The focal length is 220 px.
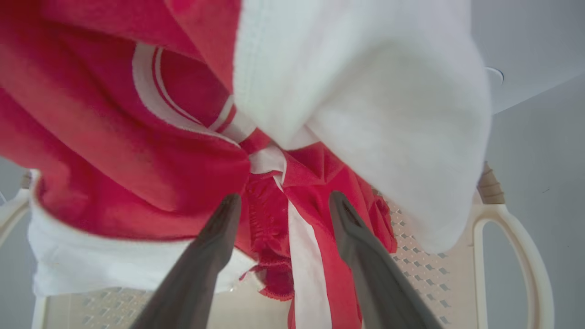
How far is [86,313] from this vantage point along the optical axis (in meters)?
0.160

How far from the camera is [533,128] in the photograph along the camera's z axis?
344 millimetres

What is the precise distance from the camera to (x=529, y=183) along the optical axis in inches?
13.18

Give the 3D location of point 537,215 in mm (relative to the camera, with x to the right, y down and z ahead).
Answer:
(386, 63, 332)

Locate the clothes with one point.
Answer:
(137, 151)

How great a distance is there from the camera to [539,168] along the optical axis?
0.341 meters

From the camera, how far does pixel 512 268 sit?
313mm

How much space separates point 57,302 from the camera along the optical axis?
0.149 m

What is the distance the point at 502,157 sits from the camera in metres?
0.330

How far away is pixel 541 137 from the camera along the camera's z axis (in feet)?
1.134
